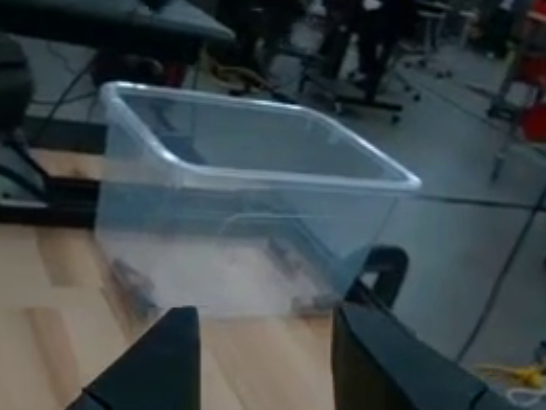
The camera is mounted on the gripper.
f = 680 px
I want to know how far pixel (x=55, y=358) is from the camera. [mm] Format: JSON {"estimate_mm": 471}
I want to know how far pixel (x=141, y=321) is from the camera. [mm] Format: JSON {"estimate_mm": 544}
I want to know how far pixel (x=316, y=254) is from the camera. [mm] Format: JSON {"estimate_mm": 602}
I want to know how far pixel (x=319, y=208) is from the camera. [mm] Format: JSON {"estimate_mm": 563}
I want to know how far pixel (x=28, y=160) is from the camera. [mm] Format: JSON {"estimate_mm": 661}
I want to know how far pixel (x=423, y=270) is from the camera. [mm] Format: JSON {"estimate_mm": 2937}
